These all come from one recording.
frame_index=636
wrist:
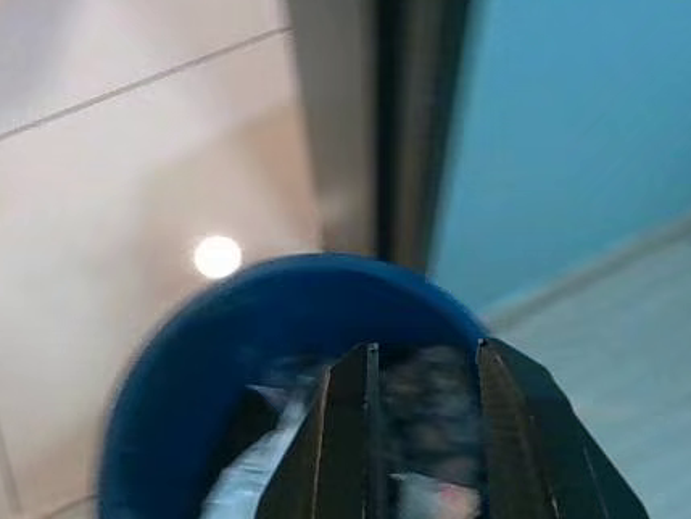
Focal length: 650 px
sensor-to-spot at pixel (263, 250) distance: 831 mm
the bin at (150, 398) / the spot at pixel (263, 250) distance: 381 mm
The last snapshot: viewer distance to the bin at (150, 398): 468 mm
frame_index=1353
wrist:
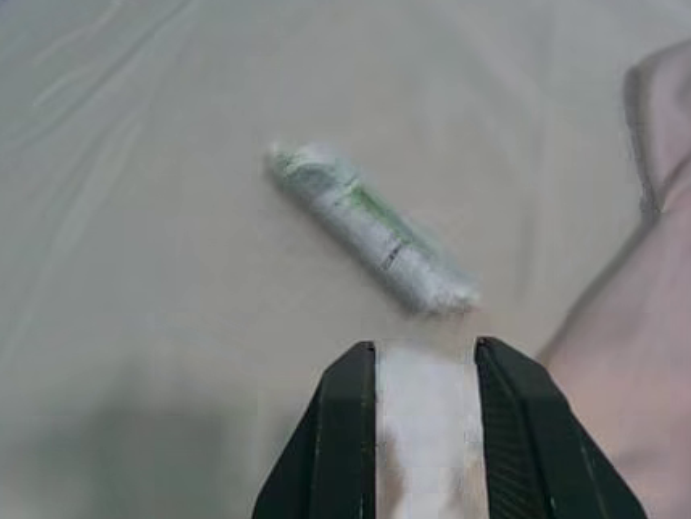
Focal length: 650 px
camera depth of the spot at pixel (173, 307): 303 mm
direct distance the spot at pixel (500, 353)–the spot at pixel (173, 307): 227 mm
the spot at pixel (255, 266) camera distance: 317 mm
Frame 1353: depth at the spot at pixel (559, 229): 332 mm
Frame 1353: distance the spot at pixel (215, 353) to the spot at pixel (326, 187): 100 mm
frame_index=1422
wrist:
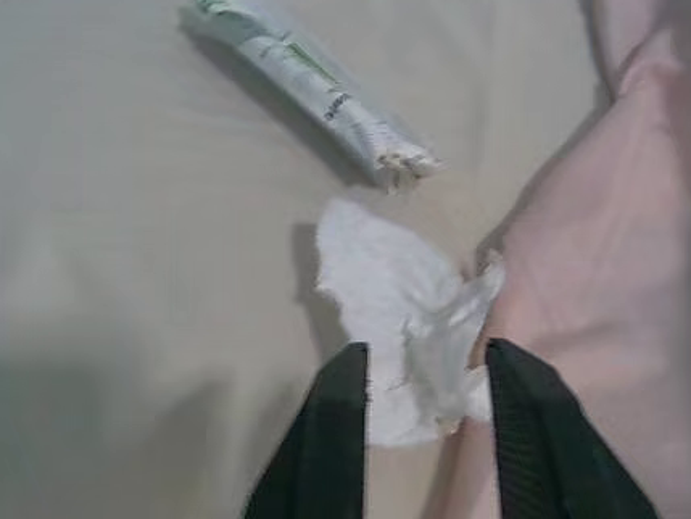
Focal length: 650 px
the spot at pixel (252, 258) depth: 233 mm
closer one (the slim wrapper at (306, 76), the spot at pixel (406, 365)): The spot at pixel (406, 365)
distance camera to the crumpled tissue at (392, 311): 212 mm
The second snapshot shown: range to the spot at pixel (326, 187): 329 mm
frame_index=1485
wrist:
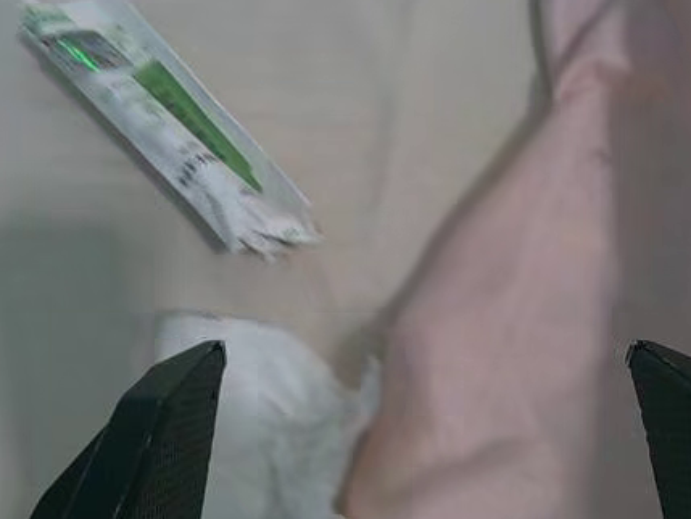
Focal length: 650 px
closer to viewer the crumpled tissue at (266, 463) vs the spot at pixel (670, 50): The crumpled tissue at (266, 463)
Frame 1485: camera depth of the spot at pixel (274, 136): 244 mm
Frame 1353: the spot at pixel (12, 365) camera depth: 284 mm
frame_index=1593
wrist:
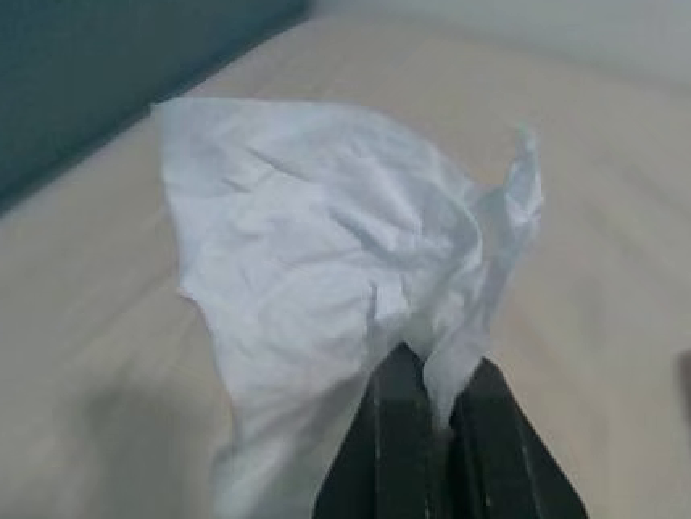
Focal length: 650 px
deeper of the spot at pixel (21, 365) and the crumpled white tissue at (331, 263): The spot at pixel (21, 365)
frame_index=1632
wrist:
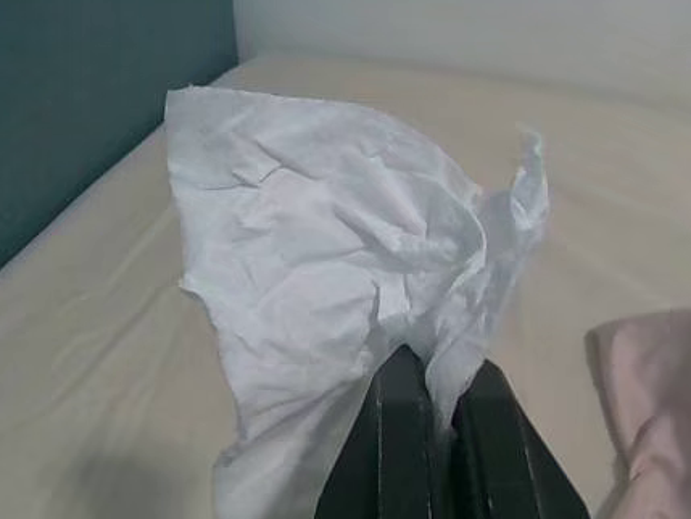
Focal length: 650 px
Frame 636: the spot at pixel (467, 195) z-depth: 447 mm
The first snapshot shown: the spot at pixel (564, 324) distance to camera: 769 mm
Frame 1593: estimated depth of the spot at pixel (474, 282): 103 mm
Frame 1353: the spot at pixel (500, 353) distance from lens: 101 mm
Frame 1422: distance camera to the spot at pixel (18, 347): 202 mm
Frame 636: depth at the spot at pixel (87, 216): 862 mm
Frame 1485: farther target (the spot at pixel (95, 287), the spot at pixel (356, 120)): The spot at pixel (356, 120)
